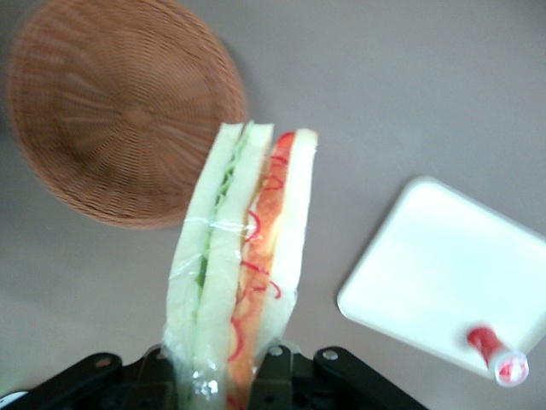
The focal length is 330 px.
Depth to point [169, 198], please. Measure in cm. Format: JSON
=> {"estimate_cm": 47.8}
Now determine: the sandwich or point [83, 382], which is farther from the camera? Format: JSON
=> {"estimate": "sandwich"}
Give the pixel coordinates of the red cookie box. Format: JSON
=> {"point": null}
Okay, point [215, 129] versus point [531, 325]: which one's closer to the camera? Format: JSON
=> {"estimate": "point [215, 129]"}
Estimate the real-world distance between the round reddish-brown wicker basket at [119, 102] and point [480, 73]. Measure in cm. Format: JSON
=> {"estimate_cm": 50.2}
